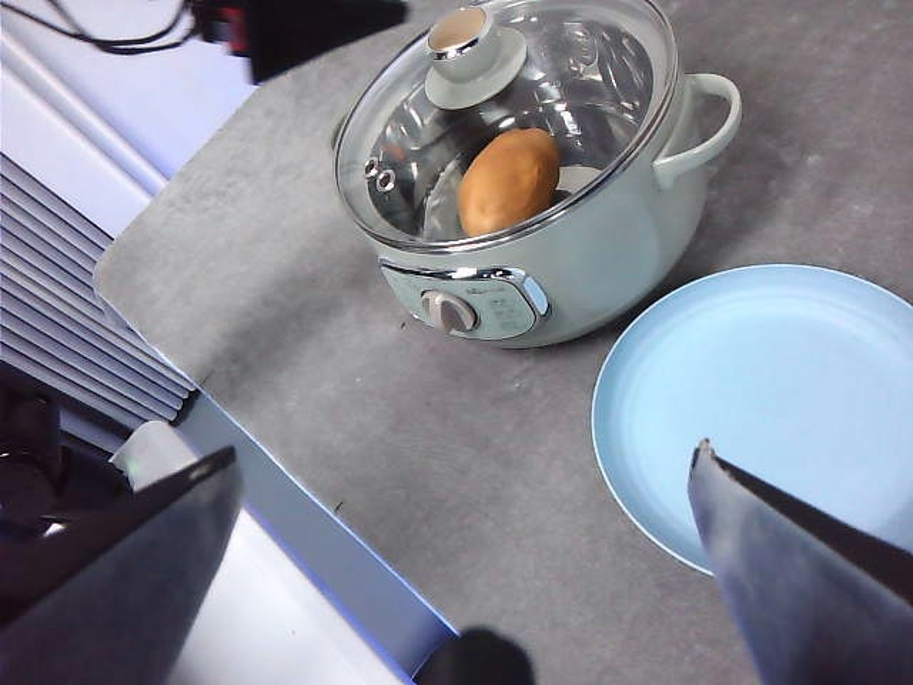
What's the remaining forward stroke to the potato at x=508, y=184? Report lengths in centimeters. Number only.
33.5
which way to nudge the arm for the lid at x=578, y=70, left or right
right
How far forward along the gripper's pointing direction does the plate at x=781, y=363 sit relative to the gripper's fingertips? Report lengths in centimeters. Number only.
25.3
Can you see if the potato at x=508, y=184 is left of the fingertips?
No
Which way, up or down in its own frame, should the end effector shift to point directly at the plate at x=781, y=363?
down
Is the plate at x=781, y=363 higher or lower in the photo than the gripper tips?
Higher
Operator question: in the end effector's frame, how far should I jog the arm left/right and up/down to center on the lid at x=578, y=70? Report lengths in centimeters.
right: 8.3 / up: 8.6
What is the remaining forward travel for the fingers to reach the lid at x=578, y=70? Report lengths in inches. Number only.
16.0
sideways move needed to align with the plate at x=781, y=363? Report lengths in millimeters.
right: 195
